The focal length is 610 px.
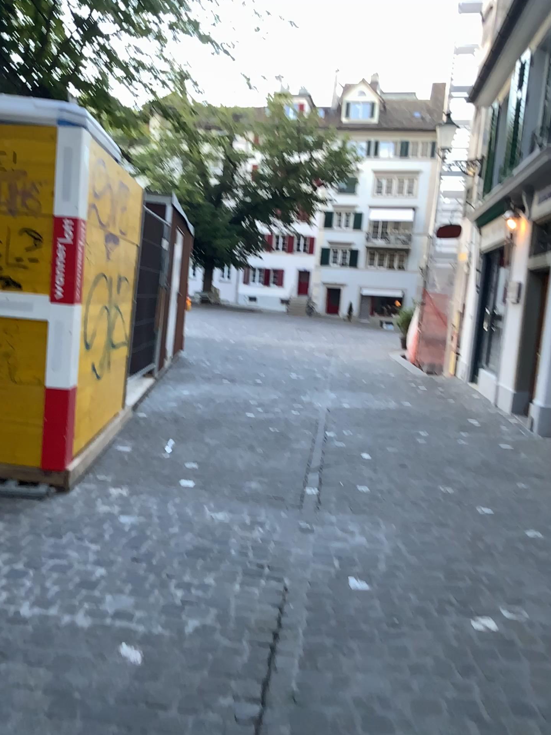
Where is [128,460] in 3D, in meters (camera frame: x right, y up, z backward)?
(-1.12, -0.71, -4.69)

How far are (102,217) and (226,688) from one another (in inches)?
136

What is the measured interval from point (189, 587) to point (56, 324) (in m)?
1.79

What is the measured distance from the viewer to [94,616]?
2.39 metres

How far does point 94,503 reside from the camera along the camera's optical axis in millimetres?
3675

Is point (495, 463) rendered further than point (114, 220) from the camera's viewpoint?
Yes

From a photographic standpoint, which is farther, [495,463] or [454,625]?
[495,463]

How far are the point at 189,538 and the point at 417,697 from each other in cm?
153

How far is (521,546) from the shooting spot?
3.25 metres

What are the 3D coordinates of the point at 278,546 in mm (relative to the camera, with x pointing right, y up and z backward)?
(16, -923, -3176)

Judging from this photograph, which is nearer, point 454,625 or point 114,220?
point 454,625

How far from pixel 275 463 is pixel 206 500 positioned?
3.31 ft

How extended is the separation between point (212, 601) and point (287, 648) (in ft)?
1.45

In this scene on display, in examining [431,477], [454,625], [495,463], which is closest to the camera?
[454,625]

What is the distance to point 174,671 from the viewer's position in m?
2.10

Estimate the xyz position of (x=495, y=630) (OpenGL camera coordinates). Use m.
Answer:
(0.89, -1.06, -2.50)

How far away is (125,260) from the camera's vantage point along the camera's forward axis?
186 inches

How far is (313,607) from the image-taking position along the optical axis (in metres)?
2.59

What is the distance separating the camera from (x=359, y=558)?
10.00 ft

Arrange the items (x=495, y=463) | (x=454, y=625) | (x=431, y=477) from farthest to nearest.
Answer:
1. (x=495, y=463)
2. (x=431, y=477)
3. (x=454, y=625)

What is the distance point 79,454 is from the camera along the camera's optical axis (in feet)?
13.6

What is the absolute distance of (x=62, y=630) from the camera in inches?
89.4

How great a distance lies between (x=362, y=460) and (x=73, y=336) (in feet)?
7.81
